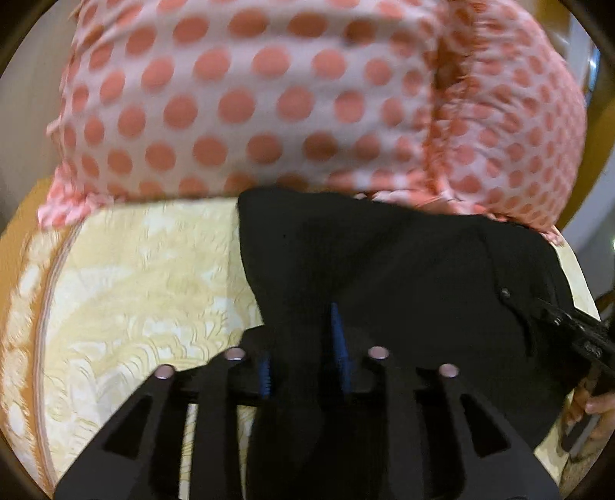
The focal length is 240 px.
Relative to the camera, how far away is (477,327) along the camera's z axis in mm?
128

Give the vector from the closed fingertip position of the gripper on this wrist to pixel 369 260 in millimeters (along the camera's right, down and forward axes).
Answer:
(38, -30, 7)

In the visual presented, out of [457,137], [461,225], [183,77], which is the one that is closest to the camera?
[183,77]

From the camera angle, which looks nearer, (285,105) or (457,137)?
(285,105)

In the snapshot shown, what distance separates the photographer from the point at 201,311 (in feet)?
0.451

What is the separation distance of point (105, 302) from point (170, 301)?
0.190 ft

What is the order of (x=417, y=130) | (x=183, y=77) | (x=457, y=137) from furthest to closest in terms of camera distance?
(x=457, y=137) → (x=417, y=130) → (x=183, y=77)

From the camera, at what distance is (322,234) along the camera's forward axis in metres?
0.133

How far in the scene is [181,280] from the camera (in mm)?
148

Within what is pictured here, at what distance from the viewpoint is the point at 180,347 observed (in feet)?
0.394

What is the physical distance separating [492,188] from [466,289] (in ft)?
0.618

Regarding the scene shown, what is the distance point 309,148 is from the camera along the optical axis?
0.178m

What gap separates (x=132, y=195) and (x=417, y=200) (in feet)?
0.922

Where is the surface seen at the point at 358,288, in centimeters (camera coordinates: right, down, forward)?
(3.0, 2.1, 13.1)

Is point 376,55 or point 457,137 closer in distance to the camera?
point 376,55

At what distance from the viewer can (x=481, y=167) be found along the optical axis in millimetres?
226

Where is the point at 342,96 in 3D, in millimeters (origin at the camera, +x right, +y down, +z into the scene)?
(29, -123, 158)

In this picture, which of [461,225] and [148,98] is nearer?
[148,98]

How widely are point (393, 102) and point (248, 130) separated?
129 millimetres

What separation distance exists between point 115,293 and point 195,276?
2.64 inches

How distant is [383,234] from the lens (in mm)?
145

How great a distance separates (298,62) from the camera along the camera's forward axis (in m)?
0.135

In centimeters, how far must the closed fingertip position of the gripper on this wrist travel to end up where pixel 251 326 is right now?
3.6

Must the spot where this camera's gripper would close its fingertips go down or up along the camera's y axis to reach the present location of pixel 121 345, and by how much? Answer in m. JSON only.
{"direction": "down", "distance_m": 0.026}

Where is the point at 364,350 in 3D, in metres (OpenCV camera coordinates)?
(0.022, 0.038, 0.083)

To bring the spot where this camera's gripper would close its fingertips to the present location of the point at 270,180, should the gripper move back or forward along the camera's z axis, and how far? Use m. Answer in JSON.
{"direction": "forward", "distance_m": 0.063}

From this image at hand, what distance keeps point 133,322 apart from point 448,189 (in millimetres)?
316
